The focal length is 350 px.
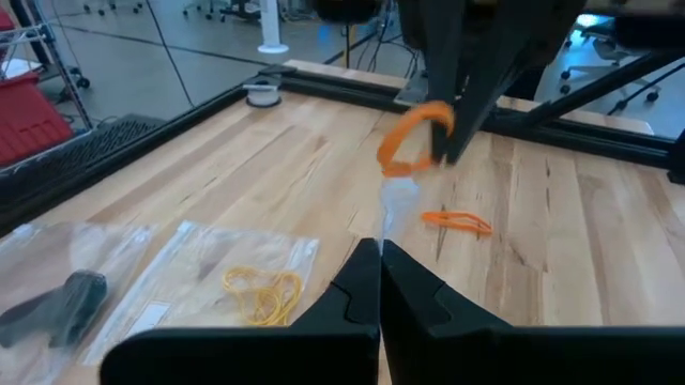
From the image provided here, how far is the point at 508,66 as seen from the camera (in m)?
0.132

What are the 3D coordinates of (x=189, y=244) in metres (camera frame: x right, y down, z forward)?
(-0.164, 0.051, 0.364)

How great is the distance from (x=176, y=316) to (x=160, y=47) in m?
4.005

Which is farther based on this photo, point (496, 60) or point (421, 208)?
point (421, 208)

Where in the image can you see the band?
(417, 137)

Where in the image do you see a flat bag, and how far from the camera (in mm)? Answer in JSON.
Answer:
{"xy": [262, 294], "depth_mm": 319}

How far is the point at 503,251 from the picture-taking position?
14.64 inches

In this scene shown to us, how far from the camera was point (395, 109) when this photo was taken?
2.075 feet

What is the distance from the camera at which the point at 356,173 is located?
48.0 centimetres

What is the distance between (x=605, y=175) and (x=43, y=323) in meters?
0.670

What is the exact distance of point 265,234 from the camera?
14.97 inches

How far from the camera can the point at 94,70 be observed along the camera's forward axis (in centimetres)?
294.5

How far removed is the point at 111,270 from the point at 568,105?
631 mm

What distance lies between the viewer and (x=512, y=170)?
499 mm

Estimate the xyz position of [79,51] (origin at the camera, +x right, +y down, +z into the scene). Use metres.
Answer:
(-2.569, -1.395, 3.314)

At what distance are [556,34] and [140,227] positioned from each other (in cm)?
40.8

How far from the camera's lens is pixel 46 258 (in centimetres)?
34.3

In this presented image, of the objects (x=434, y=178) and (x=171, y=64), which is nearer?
(x=434, y=178)

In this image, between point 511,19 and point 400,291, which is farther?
point 511,19
